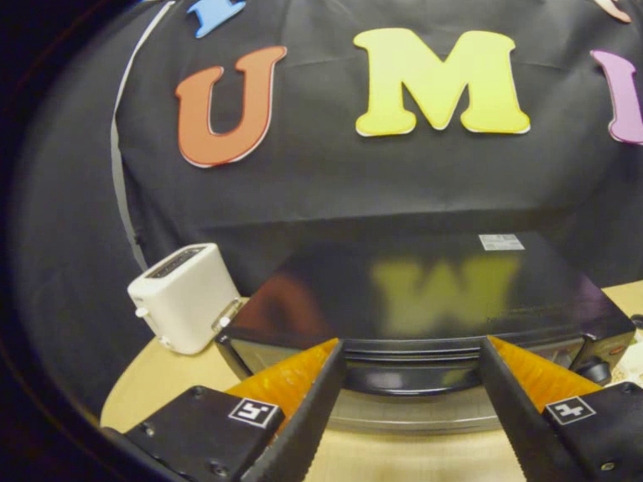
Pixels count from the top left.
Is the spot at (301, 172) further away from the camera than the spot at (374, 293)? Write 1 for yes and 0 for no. 1
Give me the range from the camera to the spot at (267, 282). 28 cm
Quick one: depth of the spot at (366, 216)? 52 cm
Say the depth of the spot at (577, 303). 13 cm
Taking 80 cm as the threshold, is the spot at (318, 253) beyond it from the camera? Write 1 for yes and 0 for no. 0
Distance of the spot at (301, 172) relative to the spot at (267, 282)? 33 cm
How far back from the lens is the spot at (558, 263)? 19 cm
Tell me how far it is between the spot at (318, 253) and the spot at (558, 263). 28 cm
